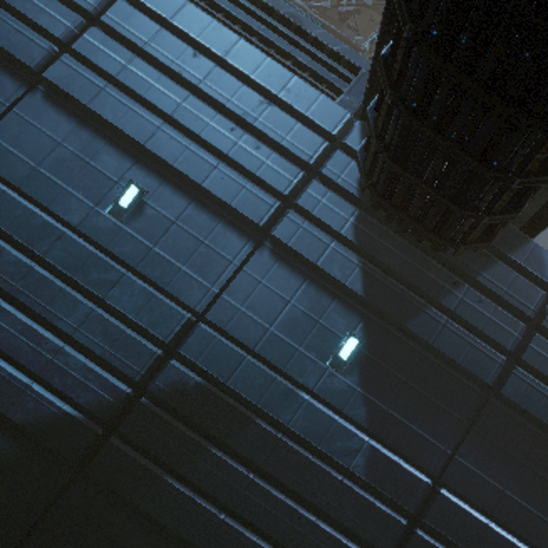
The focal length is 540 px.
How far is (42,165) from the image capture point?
12780mm

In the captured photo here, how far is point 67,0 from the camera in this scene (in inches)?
553

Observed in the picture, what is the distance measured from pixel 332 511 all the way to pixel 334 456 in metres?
1.08

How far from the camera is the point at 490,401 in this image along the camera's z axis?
10836 mm

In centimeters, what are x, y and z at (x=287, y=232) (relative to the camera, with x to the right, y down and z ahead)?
(36, -83, 1200)

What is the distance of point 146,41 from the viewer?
13.6 m

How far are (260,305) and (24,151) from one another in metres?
5.98

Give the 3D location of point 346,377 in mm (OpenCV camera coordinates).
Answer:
(1550, 2228, 11069)

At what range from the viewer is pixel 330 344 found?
11.3m

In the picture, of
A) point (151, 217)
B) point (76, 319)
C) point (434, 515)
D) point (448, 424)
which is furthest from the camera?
point (151, 217)

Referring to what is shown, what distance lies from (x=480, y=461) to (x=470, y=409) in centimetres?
112

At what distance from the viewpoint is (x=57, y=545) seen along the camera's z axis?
10.0 meters

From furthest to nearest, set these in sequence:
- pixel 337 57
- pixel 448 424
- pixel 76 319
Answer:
pixel 337 57
pixel 76 319
pixel 448 424

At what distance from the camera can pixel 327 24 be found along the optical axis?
2866cm

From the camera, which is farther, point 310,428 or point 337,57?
point 337,57

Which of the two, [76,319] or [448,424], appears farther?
[76,319]

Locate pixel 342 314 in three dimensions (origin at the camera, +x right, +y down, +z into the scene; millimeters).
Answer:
(1530, 915, 11560)

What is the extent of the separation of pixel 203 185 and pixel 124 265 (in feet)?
7.90

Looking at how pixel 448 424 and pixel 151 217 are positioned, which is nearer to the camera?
pixel 448 424

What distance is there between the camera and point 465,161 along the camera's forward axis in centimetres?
877

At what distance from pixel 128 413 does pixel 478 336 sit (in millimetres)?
7477

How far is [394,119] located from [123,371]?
6.95 metres

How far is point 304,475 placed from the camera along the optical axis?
1017 centimetres
